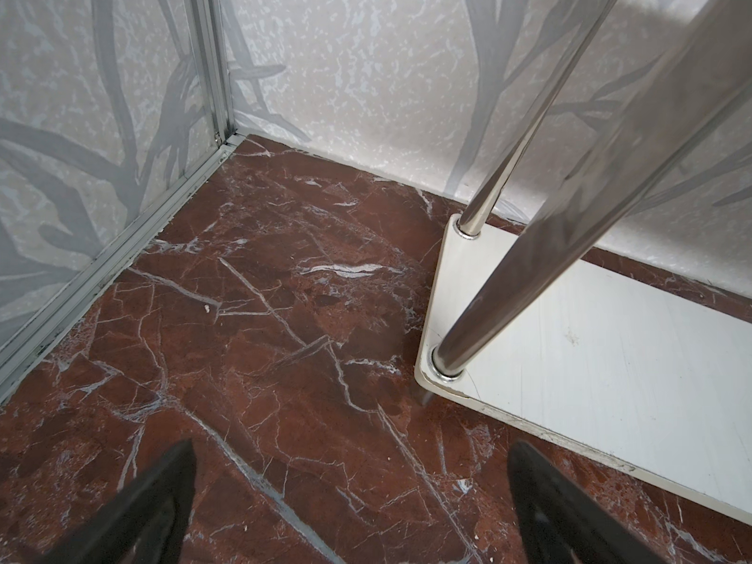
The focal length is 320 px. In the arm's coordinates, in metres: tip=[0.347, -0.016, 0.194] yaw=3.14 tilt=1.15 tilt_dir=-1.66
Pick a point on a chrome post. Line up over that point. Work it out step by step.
Chrome post: pixel (605, 189)
Going straight down, the gripper lands at: (306, 519)
Offset right in the image ≈ 0.088 m
Offset up in the image ≈ 0.078 m
Image right, in the arm's axes = (cos(yaw), sin(yaw)) = (cos(3.14), sin(3.14)) = (-1.000, 0.002)
Image up, in the arm's axes = (-sin(yaw), cos(yaw)) = (-0.002, -1.000)
Move = offset right × image right + offset up × image up = 0.088 × (-1.000, 0.002) + 0.078 × (-0.002, -1.000) = (-0.088, -0.078) m
New position = tip + move = (0.347, -0.016) + (-0.088, -0.078) = (0.259, -0.094) m
Length of the move = √((-0.088)² + (-0.078)²) = 0.118 m
Already lined up (within 0.02 m)? 0.118 ≥ 0.02, so no
